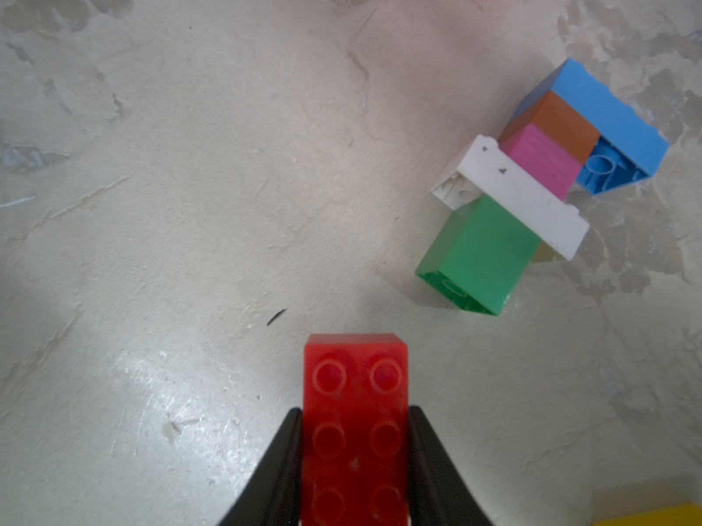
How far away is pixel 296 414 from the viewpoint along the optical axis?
91 millimetres

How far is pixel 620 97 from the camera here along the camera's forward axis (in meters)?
0.177

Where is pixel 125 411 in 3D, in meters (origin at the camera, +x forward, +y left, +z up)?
(0.134, 0.100, -0.062)

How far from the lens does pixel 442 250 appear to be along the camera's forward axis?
133 mm

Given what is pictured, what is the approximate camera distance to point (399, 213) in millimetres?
155

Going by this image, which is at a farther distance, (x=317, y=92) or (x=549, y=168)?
(x=317, y=92)

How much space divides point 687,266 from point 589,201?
0.073 meters

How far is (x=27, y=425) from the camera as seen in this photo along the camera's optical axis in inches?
5.10

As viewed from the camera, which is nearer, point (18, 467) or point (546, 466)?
point (18, 467)

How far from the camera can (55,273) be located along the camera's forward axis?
0.135m

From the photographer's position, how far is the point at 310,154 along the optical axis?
0.498 ft

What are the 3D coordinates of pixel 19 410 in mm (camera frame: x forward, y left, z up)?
(130, 142, -59)

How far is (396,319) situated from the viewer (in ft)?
0.496

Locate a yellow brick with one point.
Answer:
(660, 517)

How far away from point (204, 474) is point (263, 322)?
0.068 m

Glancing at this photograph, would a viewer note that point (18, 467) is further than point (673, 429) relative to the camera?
No

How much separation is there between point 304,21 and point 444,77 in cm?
8.0

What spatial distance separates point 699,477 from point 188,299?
0.957 feet

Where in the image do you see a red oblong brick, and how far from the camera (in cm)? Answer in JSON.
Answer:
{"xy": [356, 377], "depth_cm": 8.6}
